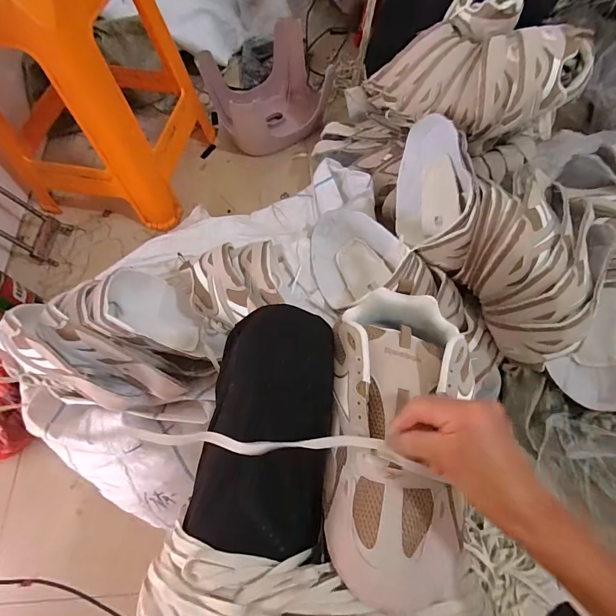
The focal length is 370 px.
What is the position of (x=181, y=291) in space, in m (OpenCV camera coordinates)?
(-0.242, -0.032, 0.710)

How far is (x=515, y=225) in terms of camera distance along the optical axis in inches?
21.95

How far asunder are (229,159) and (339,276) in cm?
47.4

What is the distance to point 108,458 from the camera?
57.7cm

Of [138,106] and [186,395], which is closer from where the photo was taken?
[186,395]

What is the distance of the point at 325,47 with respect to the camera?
1143 mm

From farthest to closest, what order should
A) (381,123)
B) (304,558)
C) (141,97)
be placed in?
(141,97) → (381,123) → (304,558)

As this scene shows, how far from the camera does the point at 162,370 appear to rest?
58.1 centimetres

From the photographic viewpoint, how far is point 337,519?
1.055ft

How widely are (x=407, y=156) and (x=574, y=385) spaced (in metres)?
0.525

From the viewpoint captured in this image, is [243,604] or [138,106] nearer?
[243,604]

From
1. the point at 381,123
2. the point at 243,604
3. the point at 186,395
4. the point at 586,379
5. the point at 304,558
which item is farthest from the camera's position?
the point at 381,123

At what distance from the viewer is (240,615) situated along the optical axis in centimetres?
27.4

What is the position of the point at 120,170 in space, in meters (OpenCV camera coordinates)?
(-0.392, -0.287, 0.775)

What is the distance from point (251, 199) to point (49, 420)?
70.5cm

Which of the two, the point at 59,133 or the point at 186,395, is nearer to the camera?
the point at 186,395

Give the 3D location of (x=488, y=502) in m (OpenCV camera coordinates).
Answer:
(0.117, 0.126, 0.240)

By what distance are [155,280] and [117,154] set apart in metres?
0.280

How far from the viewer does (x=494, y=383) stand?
2.297ft

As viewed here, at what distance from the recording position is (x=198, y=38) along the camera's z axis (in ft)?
3.561

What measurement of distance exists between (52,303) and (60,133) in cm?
74.4

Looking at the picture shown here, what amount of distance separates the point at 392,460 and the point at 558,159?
691 mm

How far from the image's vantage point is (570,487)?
0.613 meters
